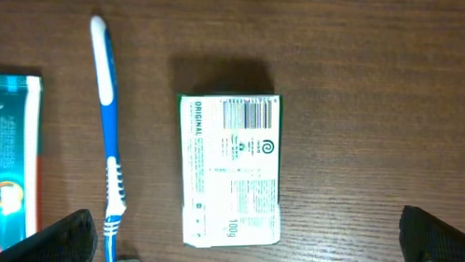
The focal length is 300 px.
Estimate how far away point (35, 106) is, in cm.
17.8
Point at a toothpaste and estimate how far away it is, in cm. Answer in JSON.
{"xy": [16, 163], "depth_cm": 17.5}
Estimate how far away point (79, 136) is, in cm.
19.0
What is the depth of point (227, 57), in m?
0.184
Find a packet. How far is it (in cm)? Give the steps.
Location: (229, 170)
Endpoints: (230, 95), (230, 245)
Span in pixels = 245 − 95 = 150 px
True span ≈ 8.5 cm
Distance = focal length × true span / span in pixels = 300 × 8.5 / 150 = 17.0 cm
